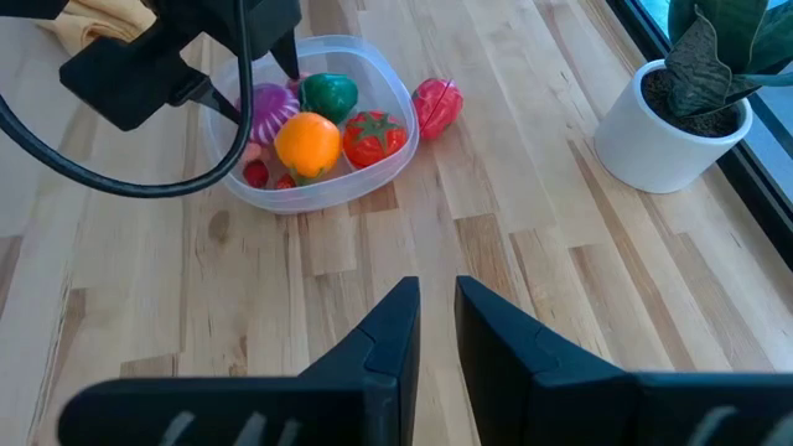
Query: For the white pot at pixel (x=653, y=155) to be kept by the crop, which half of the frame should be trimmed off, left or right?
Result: left
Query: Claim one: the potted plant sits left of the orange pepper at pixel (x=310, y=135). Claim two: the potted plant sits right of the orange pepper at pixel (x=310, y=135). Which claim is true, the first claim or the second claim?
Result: the second claim
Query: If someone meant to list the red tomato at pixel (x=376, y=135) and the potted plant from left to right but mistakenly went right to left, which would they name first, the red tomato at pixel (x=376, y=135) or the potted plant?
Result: the potted plant
